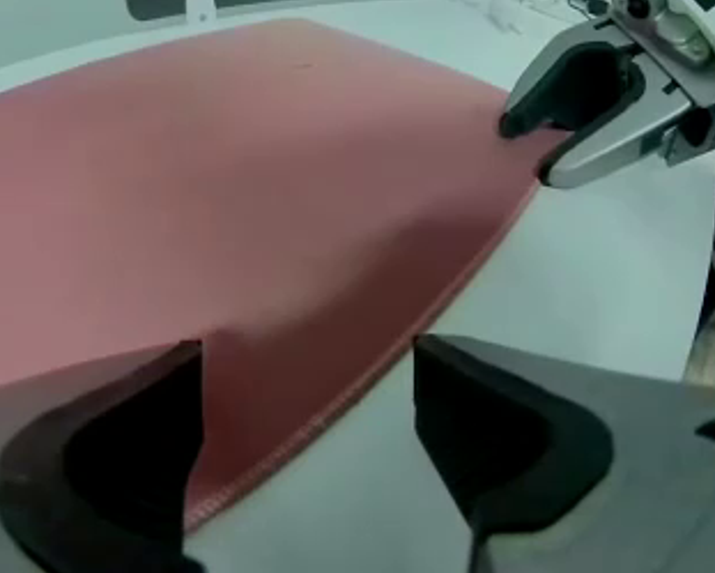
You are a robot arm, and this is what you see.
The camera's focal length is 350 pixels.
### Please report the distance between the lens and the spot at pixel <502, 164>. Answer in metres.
0.212 metres or so.

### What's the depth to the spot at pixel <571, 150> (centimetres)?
Close to 18.5 centimetres.

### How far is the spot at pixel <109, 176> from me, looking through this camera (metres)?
That's 0.132 metres.

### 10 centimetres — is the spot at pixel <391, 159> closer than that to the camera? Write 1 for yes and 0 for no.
0

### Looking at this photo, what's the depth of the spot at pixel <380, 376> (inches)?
Approximately 5.3 inches.

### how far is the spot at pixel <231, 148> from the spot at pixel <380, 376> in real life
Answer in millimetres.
Estimated: 122 millimetres.

